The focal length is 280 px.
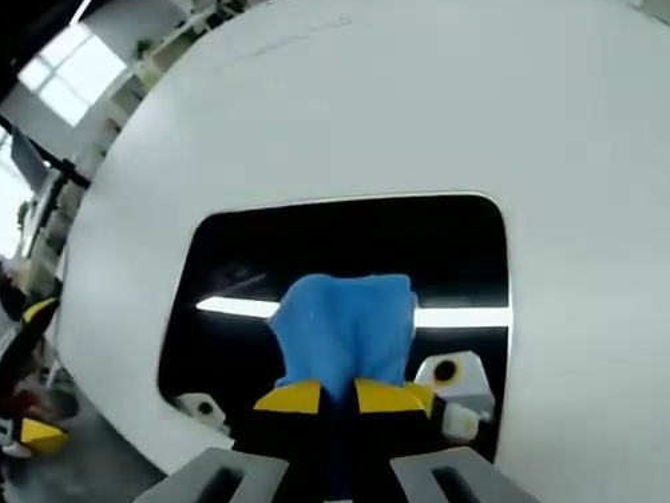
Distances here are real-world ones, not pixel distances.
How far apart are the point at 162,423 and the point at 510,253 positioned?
26.9 centimetres

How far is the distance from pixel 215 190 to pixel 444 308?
0.716 ft

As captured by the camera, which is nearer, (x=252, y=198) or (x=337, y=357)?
(x=337, y=357)

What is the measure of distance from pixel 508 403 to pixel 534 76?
0.829ft

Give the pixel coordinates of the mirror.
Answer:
(282, 262)

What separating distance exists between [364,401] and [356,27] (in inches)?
16.71

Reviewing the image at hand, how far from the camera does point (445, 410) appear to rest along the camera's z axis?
10.6cm

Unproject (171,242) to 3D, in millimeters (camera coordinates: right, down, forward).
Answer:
(-157, -9, 240)

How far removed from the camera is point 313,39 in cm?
32.8

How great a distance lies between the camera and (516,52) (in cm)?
18.3

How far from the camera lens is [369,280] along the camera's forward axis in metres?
0.12

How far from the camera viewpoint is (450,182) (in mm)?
158

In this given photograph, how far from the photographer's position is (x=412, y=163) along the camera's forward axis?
17.4 centimetres

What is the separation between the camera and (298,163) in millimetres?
214

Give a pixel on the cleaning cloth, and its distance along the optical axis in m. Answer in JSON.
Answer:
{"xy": [343, 329], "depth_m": 0.111}

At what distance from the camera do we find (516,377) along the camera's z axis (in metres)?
0.10

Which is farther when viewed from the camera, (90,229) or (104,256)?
(90,229)

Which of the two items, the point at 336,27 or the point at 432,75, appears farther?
the point at 336,27

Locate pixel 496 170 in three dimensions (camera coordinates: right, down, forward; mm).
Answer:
(101, -50, 149)
